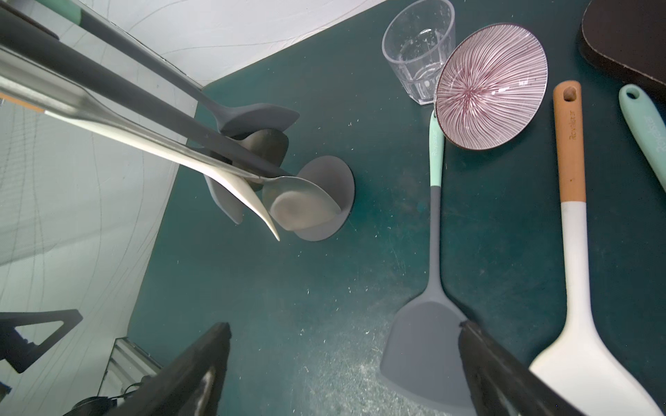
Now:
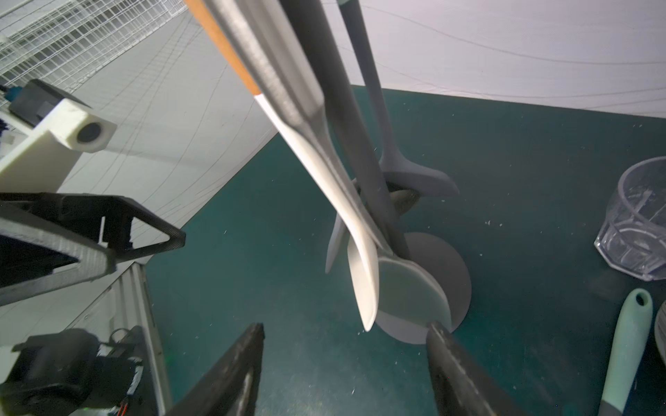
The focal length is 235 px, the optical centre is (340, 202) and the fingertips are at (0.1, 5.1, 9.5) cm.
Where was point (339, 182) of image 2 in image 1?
[153, 140]
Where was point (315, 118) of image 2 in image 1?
[85, 104]
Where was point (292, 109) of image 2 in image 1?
[61, 105]
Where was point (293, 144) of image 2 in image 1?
[88, 129]
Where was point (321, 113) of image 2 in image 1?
[89, 100]
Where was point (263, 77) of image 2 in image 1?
[29, 97]
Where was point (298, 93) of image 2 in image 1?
[57, 94]
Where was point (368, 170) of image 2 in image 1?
[183, 126]
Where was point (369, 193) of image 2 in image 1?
[203, 143]
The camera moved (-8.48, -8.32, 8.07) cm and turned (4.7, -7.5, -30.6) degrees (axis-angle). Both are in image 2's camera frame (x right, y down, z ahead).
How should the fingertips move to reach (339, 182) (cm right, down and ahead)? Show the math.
Match in image 1: (153, 140)
Lens distortion: small
With the camera's turn undone = (153, 140) rotated by (-4.7, 7.5, 30.6) degrees = (247, 94)
Disparity in x = 247 - 339 = -92 px
Pixels from centre = 247 - 340 = -93 px
Depth = (focal length · move right - pixels from centre · move ahead) / disparity = (235 · (-8.48) - (-93) · 8.07) / (-92) = (-1992.8 - (-750.51)) / (-92) = -1242.29 / (-92) = 13.5 cm
Right of the camera = (x - centre x) · depth / focal length = (339 - 340) · 13.5 / 235 = -0.1 cm
Down from the camera = (y - centre y) · depth / focal length = (182 - 202) · 13.5 / 235 = -1.1 cm
Offset = (right, down, depth) - fingertips = (-0.1, -1.1, 13.5) - (0.1, 5.1, 9.5) = (-0.2, -6.2, 4.0) cm
Between the fingers? no
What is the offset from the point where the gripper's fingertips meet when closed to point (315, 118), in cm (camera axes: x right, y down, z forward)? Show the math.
Match in image 1: (85, 104)
Lens distortion: small, but non-square pixels can throw off triangulation
Estimated depth ≈ 9.7 cm
Right of the camera ≈ -1.0 cm
Down from the camera ≈ -3.3 cm
Offset = (right, down, depth) - fingertips = (-1.0, -3.3, 9.7) - (0.1, 5.1, 9.5) = (-1.1, -8.4, 0.2) cm
Between the fingers? no
